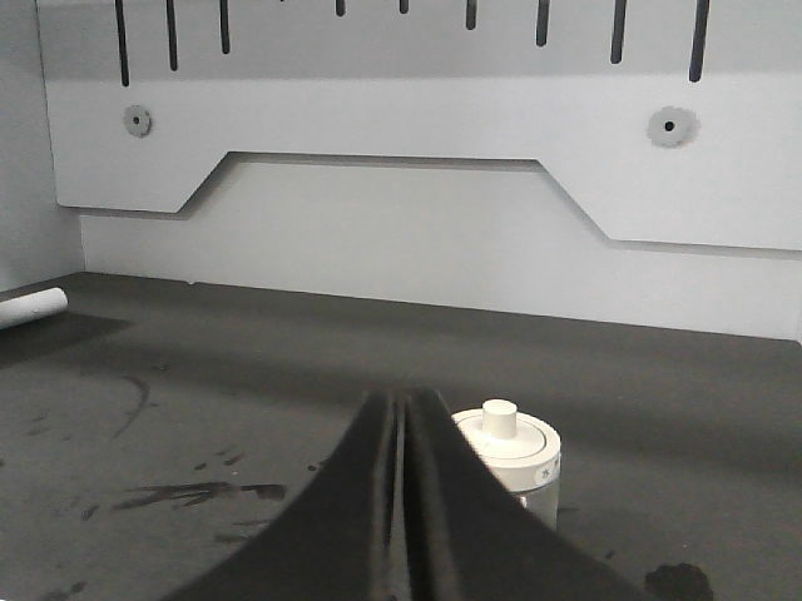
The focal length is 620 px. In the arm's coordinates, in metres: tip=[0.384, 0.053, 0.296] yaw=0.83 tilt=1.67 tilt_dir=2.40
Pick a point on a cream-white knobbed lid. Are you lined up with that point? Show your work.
Cream-white knobbed lid: at (516, 445)
Spot straight below the gripper: below the picture
Gap right in the picture ~ 0.077 m
Gap up in the picture ~ 0.241 m
Picture right, in the arm's axes = (cos(yaw), sin(yaw)) = (cos(0.83), sin(0.83)) = (0.675, 0.738)
Picture up, in the arm's axes = (-sin(yaw), cos(yaw)) = (-0.738, 0.675)
Move = gap right * picture right + gap up * picture up = 0.077 * (0.675, 0.738) + 0.241 * (-0.738, 0.675) = (-0.126, 0.220) m
Goal = tip + move = (0.384, 0.053) + (-0.126, 0.220) = (0.258, 0.273) m
Length of the move = sqrt((-0.126)**2 + 0.220**2) = 0.254 m
Lined up (within 0.02 m)? 0.254 >= 0.02, so no
